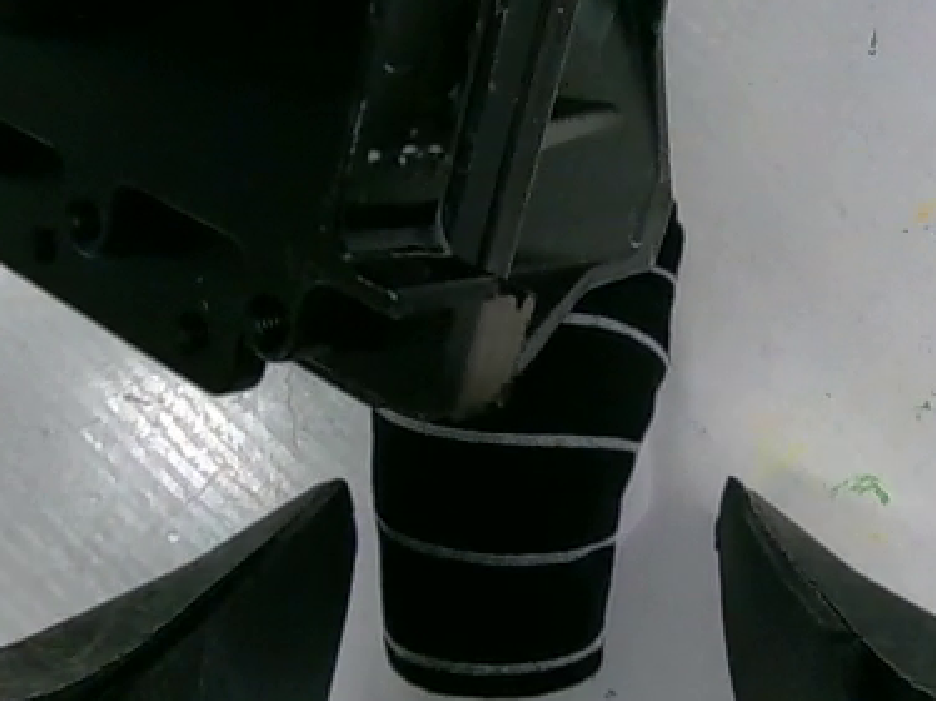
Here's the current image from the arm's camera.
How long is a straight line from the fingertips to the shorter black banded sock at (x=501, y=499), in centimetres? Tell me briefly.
The separation between the fingertips and the shorter black banded sock at (x=501, y=499) measures 0.7 centimetres.

